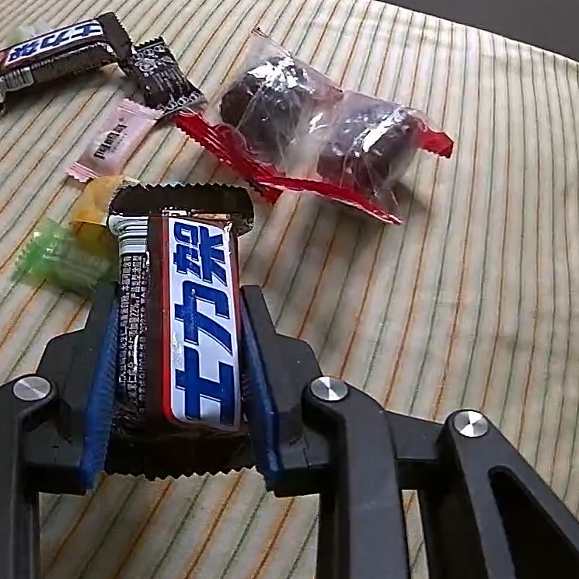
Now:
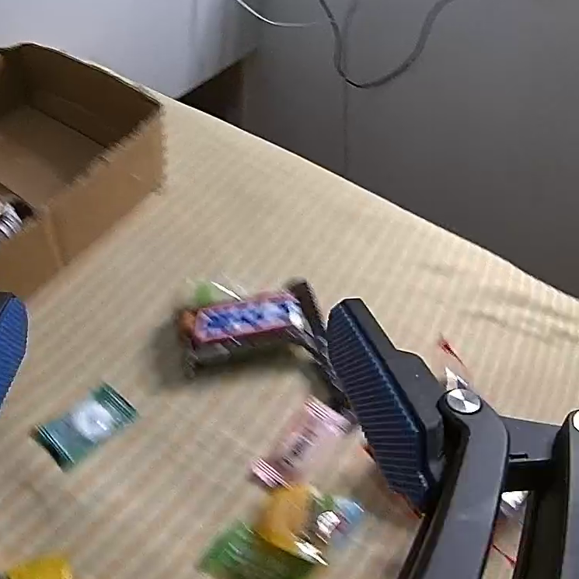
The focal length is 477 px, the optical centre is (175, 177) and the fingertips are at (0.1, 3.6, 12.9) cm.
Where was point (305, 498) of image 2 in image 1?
[119, 187]
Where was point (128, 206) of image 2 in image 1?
out of view
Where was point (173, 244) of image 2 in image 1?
[0, 25]
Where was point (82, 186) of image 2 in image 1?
out of view
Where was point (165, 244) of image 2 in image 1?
out of view
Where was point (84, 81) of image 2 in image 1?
out of view
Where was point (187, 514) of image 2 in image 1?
[2, 224]
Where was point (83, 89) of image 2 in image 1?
out of view
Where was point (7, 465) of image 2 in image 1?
out of view
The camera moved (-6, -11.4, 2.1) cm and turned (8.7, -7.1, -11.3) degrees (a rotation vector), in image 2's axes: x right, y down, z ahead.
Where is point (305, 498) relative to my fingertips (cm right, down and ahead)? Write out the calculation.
Same point in image 1: (119, 187)
Lens distortion: too large to triangulate
Depth ≈ 17.1 cm
Right of the camera ≈ 5.8 cm
Down from the camera ≈ 14.3 cm
Offset = (right, down, depth) - fingertips = (5.8, 14.3, 17.1) - (0.1, 3.6, 12.9) = (5.7, 10.7, 4.2) cm
Between the fingers? no
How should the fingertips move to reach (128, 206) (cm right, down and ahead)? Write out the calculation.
Same point in image 1: out of view, so can't triangulate
Depth ≈ 30.4 cm
Right of the camera = (x - centre x) * depth / focal length = (128 - 175) * 30.4 / 477 = -3.0 cm
Down from the camera = (y - centre y) * depth / focal length = (206 - 177) * 30.4 / 477 = 1.8 cm
Offset = (right, down, depth) - fingertips = (-3.0, 1.8, 30.4) - (0.1, 3.6, 12.9) = (-3.1, -1.8, 17.5) cm
Between the fingers? no
